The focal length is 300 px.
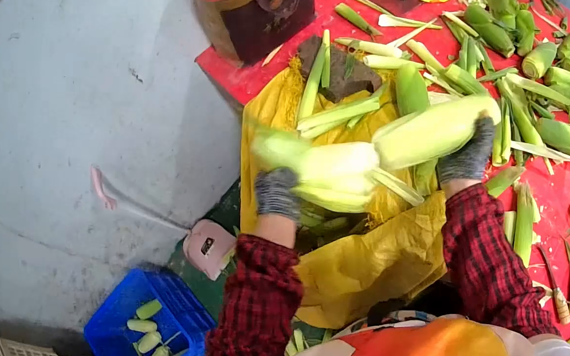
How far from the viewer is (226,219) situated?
5.292ft

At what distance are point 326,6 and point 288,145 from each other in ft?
2.110

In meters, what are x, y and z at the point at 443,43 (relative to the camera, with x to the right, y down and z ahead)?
(0.444, -0.385, 0.714)

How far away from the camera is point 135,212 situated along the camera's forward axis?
1146 mm

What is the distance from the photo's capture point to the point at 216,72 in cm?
82.1

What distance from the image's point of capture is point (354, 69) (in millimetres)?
655

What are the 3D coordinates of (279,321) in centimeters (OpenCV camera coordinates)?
(-1.8, 19.8, 38.5)

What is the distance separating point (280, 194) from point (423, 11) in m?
0.762

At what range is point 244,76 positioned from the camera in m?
0.768

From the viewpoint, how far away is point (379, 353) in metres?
0.241

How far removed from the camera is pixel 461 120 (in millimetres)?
368

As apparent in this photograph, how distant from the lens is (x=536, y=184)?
0.525 metres

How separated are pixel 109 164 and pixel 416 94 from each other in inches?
37.50

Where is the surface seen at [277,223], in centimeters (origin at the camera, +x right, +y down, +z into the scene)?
(-1.1, 6.3, 42.0)

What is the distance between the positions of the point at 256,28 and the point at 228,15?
0.089 m

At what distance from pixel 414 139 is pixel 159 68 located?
2.435ft

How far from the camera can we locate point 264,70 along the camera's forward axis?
763 mm
